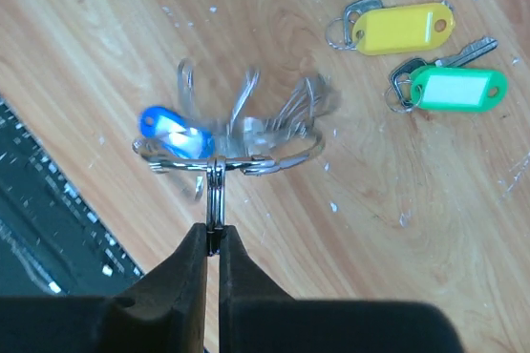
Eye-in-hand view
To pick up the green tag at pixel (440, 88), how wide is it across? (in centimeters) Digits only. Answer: 2.2
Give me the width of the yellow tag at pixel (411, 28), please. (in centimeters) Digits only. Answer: 2.2
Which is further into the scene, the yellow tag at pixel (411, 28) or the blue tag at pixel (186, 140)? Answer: blue tag
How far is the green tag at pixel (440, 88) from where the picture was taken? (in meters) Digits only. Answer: 0.191
